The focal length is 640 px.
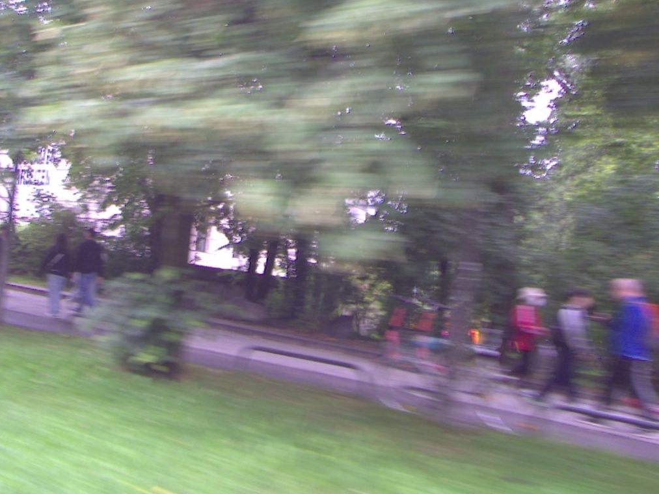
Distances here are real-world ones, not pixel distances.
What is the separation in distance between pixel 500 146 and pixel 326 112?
107cm

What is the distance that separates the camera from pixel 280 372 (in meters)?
8.93

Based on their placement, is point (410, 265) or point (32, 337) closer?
point (32, 337)

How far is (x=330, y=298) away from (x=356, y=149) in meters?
11.6

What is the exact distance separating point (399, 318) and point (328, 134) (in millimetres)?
8375

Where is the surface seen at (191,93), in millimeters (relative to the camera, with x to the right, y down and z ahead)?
(-741, -787, 3465)

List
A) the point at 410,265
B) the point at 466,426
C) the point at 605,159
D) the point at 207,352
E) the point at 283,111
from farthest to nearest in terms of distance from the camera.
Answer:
the point at 410,265 > the point at 207,352 > the point at 466,426 > the point at 605,159 > the point at 283,111

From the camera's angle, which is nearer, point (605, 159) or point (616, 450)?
point (605, 159)

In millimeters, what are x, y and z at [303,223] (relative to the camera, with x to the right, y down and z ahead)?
(-129, -106, 3145)

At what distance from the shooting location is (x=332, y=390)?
7418 millimetres

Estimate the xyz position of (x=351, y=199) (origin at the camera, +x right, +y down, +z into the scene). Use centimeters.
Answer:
(10, -23, 320)

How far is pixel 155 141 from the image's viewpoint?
338 centimetres

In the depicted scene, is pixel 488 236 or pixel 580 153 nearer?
pixel 580 153

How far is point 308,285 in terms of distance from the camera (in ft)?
49.3

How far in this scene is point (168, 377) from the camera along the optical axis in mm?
6806

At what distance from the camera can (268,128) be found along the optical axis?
338cm

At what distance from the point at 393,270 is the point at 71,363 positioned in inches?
280

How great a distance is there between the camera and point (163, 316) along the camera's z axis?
6.48m

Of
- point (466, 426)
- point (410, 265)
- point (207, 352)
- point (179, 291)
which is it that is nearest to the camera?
point (466, 426)

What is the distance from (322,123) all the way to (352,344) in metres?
9.98

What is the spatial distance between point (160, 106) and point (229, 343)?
352 inches

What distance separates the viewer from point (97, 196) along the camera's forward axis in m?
18.9

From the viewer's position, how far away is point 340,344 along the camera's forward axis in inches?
510
